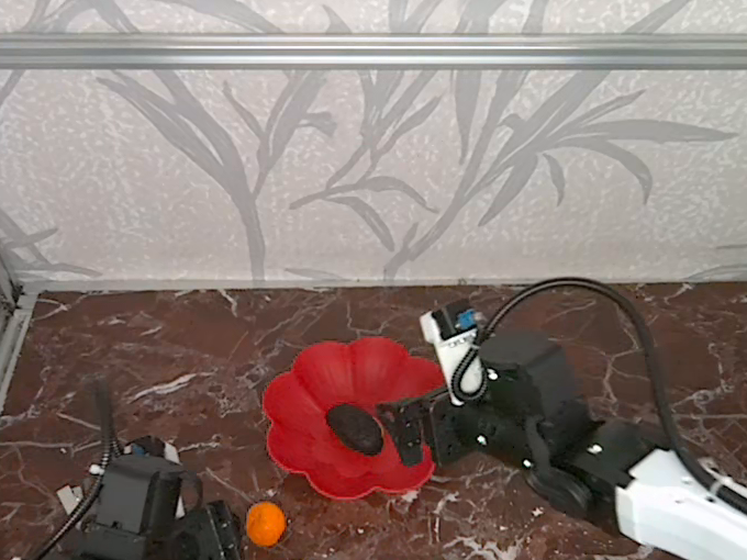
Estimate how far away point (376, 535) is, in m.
0.98
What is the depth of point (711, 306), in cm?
122.3
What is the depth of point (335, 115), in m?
1.06
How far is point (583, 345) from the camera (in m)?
1.18
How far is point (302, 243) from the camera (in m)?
1.22
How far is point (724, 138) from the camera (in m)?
1.10
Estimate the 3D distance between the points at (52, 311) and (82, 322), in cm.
5.8
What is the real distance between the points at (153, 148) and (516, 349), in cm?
66.0
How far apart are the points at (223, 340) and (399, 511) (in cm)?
37.3
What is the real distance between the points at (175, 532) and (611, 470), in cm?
39.8
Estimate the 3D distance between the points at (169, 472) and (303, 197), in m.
0.59
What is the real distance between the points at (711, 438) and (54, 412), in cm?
88.0
